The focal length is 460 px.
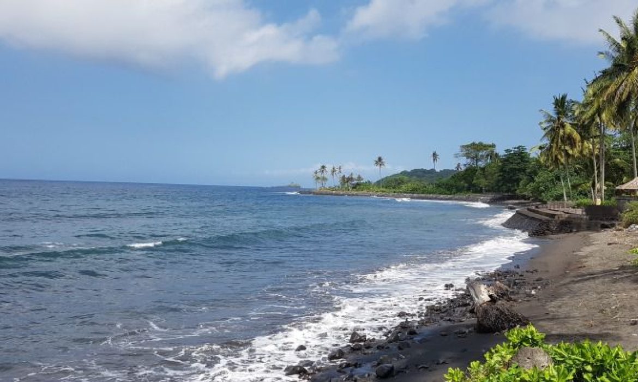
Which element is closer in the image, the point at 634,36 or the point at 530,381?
the point at 530,381

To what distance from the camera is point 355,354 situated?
9.77m

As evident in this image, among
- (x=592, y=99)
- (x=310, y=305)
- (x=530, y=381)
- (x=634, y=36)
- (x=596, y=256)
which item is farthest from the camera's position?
(x=592, y=99)

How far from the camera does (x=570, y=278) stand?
15.8 metres

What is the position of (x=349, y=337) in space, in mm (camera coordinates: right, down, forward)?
(746, 3546, 11148)

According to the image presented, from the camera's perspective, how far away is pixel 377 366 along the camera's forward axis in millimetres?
8711

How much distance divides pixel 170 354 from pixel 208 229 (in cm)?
3009

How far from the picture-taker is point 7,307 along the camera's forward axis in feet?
45.7

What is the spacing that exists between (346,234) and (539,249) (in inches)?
587

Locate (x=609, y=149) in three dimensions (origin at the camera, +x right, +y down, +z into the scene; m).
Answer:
(34.05, -4.82, 53.88)

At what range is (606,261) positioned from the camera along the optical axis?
17.5 meters

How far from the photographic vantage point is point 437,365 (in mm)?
8453

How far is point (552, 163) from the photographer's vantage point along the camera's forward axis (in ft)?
171

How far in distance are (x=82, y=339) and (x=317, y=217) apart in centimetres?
4719

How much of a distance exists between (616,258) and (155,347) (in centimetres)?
1673

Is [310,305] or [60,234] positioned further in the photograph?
[60,234]

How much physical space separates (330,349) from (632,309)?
652 centimetres

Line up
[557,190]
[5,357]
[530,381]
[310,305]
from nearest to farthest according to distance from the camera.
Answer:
1. [530,381]
2. [5,357]
3. [310,305]
4. [557,190]

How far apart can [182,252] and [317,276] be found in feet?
35.1

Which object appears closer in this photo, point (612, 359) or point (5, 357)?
point (612, 359)

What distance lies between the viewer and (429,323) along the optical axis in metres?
11.8

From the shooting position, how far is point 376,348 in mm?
10023

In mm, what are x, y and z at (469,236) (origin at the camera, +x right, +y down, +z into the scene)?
(11670, 3524, 35625)
